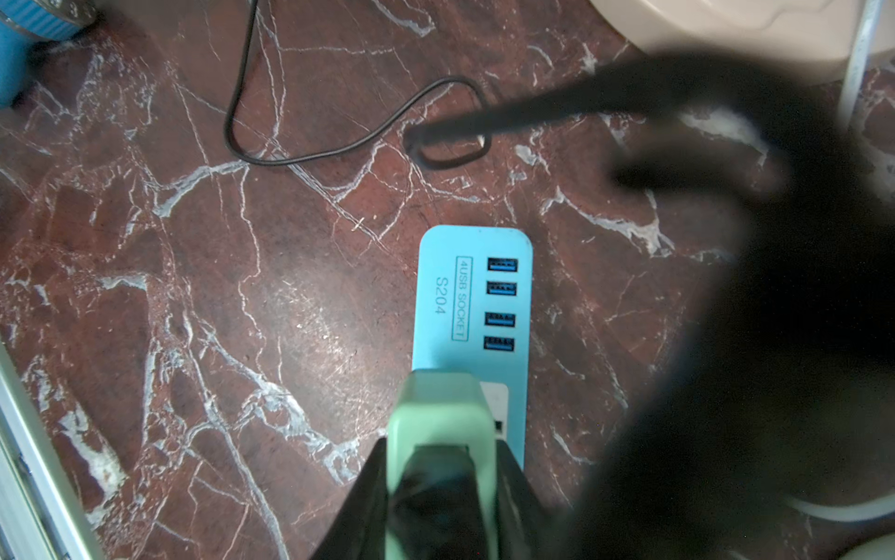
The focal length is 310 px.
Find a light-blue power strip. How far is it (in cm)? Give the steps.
Position in the image: (473, 273)
Opposite edges: (413, 342), (528, 347)
Span in the image = √((528 − 413)² + (347 − 342)²) = 115 px
Physical span ≈ 4.9 cm
Depth = focal length × physical span / span in the image = 310 × 4.9 / 115 = 13.2 cm
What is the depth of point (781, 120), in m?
0.15
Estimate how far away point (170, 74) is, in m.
0.19
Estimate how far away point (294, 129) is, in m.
0.18
